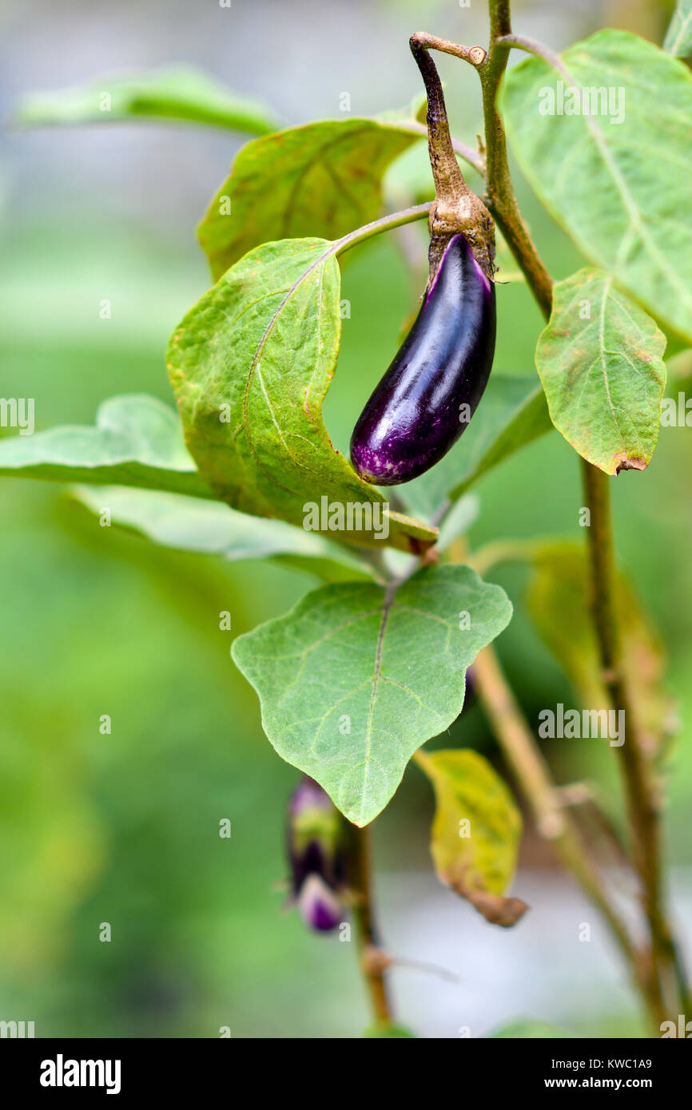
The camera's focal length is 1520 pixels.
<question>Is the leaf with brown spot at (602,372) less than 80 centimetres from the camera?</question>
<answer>yes</answer>
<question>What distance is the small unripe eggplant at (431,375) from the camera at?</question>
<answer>around 52 centimetres</answer>
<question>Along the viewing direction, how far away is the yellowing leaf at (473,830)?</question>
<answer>around 67 centimetres</answer>
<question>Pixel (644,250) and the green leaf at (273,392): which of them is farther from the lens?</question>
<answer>the green leaf at (273,392)</answer>
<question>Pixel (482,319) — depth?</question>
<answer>around 53 centimetres</answer>
